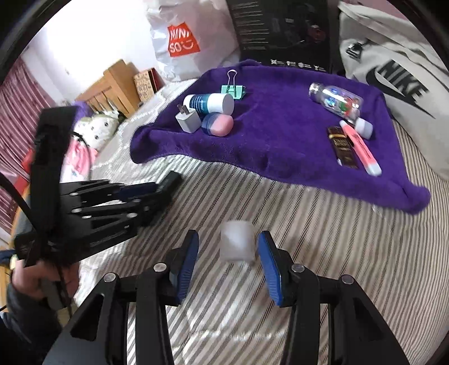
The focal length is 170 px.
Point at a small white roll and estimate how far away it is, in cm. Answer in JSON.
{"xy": [237, 246], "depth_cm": 12.8}
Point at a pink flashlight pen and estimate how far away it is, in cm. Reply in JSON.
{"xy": [371, 166], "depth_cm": 13.4}
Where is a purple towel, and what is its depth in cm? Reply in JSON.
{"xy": [278, 138], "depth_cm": 19.6}
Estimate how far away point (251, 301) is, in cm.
12.1
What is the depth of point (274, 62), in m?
0.30
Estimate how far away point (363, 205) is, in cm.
13.3
